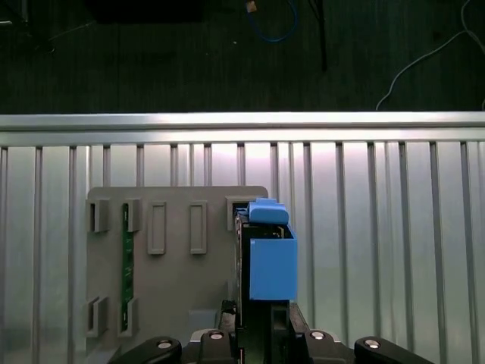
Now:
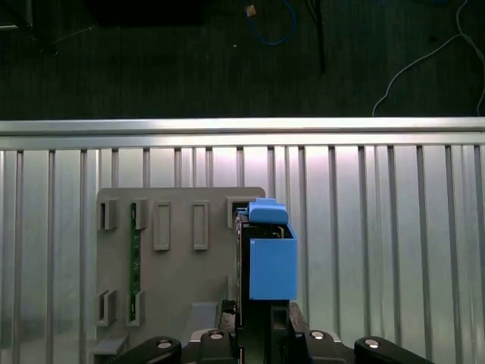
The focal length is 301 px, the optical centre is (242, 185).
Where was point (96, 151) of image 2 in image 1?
[86, 147]
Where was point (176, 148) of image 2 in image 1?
[172, 144]
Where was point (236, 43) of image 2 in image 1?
[237, 40]
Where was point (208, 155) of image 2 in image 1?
[206, 151]
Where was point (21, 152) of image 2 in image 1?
[5, 148]
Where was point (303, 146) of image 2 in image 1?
[308, 142]
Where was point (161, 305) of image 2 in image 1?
[156, 314]
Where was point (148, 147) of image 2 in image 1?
[143, 143]
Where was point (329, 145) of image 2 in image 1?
[336, 142]
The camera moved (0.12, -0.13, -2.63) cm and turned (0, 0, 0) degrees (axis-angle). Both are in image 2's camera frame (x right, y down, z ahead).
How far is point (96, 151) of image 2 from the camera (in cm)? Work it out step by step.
In image 1: (86, 147)
Lens distortion: small
Corrected for the turn = (86, 147) rotated by (0, 0, 0) degrees = (86, 147)
Disparity in x = 86 - 96 = -10 px
Pixels from centre = 86 - 242 = -156 px
Depth = (focal length * move right - pixels from centre * move ahead) / disparity = (301 * 0.12 - (-156) * (-2.63)) / (-10) = (36.12 - 410.28) / (-10) = -374.16 / (-10) = 37.4 cm
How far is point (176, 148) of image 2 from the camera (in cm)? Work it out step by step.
In image 1: (172, 144)
Lens distortion: small
Corrected for the turn = (172, 144) rotated by (0, 0, 0) degrees = (172, 144)
Disparity in x = 172 - 176 = -4 px, too small to triangulate
Depth by eye ≈ 38.0 cm
